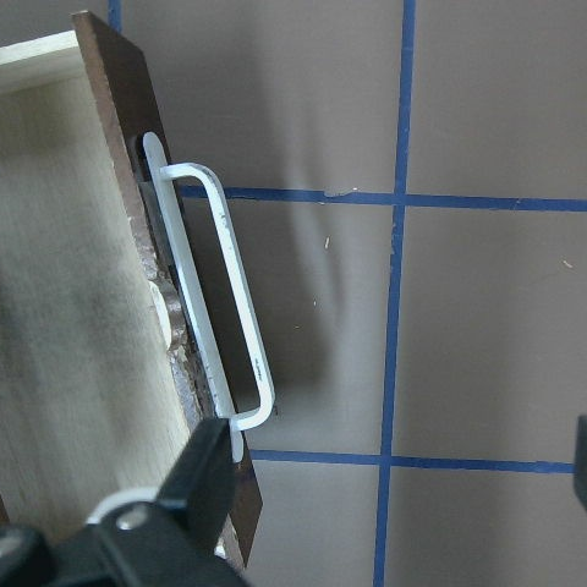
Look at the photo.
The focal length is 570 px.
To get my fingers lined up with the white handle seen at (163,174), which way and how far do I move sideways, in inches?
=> left: 5.1
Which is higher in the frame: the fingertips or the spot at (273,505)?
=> the fingertips
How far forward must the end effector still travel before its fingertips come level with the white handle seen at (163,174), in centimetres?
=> 18.4
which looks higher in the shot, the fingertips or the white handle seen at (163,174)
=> the white handle seen at (163,174)
